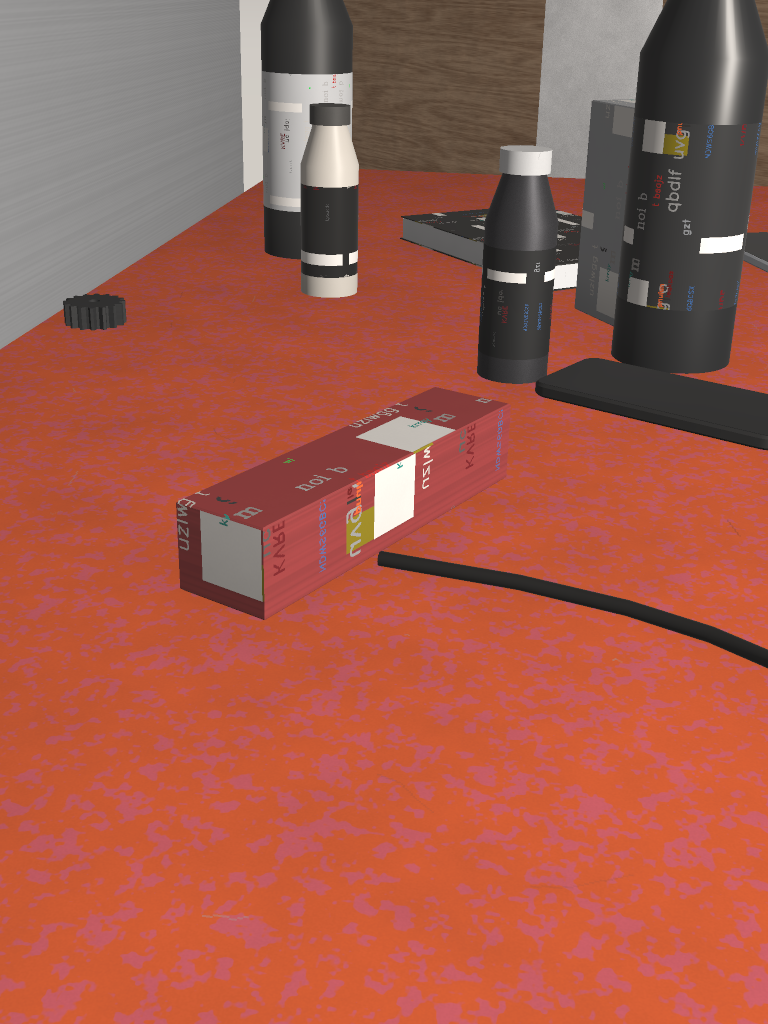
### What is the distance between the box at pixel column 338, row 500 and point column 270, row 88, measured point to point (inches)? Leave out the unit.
25.0

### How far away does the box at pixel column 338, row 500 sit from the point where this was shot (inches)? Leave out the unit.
19.4

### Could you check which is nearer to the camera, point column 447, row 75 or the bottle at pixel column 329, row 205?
bottle at pixel column 329, row 205

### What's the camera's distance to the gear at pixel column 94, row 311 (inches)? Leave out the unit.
33.1

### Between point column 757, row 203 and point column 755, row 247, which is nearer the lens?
point column 755, row 247

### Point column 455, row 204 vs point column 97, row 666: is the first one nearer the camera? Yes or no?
no

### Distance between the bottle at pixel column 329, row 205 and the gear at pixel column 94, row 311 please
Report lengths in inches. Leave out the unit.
7.7

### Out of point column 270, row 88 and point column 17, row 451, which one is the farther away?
point column 270, row 88

